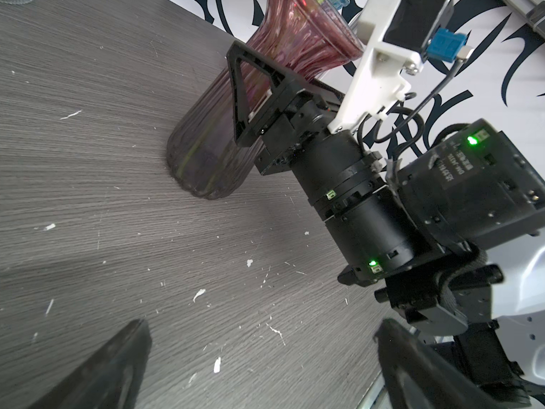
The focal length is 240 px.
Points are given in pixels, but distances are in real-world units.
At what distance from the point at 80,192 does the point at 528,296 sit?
1.199ft

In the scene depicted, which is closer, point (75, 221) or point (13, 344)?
point (13, 344)

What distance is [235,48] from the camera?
0.192m

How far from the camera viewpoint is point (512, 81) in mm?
557

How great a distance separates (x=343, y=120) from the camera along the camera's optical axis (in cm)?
17.9

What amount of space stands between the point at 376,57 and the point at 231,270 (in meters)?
0.230

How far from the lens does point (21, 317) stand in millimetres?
151

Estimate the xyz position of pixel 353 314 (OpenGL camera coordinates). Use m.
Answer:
(0.124, -0.158, -0.381)

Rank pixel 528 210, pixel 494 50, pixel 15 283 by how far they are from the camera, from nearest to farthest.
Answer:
1. pixel 528 210
2. pixel 15 283
3. pixel 494 50

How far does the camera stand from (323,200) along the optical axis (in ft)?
0.602

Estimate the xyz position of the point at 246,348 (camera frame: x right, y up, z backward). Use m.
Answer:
(-0.027, -0.135, -0.244)

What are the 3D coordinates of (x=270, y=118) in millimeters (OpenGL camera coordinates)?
(-2, 61, -180)

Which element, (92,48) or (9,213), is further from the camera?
(92,48)

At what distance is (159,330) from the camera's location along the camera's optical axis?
20.0cm

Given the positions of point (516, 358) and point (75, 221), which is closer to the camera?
point (75, 221)

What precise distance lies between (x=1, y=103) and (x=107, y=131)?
0.263 ft

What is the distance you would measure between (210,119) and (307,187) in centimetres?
12.5

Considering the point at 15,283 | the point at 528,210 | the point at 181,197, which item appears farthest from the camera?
the point at 181,197

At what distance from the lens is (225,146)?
251 mm

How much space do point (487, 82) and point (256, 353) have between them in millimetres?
743

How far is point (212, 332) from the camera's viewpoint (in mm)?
228

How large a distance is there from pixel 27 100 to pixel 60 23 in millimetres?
132

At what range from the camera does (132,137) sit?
0.266 m
